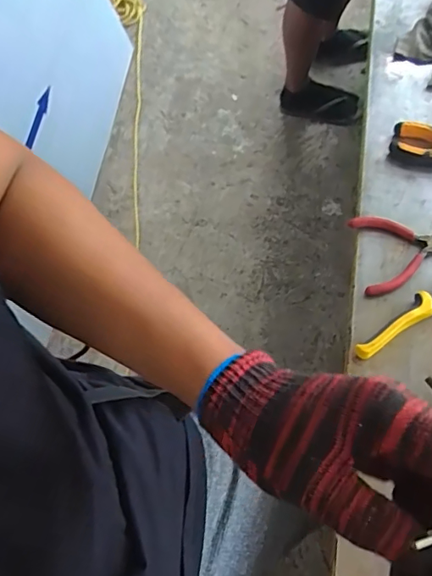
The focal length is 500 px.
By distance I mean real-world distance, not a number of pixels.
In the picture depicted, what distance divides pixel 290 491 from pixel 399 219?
1.520 ft

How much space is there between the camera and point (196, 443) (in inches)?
19.09

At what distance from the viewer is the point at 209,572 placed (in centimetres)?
45.9

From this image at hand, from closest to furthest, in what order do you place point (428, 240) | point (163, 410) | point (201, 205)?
point (163, 410)
point (428, 240)
point (201, 205)

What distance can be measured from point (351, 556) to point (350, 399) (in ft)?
1.04

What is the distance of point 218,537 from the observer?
1.540 ft

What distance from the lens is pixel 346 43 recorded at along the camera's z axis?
178.9 cm

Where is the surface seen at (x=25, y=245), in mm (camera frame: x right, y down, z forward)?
(-112, -23, 333)

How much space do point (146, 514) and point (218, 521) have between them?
9.1 centimetres

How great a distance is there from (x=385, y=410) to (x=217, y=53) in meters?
1.78

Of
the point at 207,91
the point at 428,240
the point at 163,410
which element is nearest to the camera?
the point at 163,410

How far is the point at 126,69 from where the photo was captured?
1802mm

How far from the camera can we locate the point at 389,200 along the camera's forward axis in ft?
2.04

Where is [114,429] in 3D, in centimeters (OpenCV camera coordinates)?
(-8.5, 12.5, 43.7)

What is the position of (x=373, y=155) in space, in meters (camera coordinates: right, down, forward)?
(0.211, -0.171, 0.661)

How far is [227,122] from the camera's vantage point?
1.70 m

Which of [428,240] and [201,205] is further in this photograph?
[201,205]

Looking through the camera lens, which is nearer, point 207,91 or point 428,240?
point 428,240

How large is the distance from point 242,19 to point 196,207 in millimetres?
827

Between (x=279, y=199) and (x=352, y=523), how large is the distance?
55.55 inches

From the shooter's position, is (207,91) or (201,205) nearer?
(201,205)

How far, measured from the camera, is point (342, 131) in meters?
1.66

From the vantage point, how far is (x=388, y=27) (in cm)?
74.2
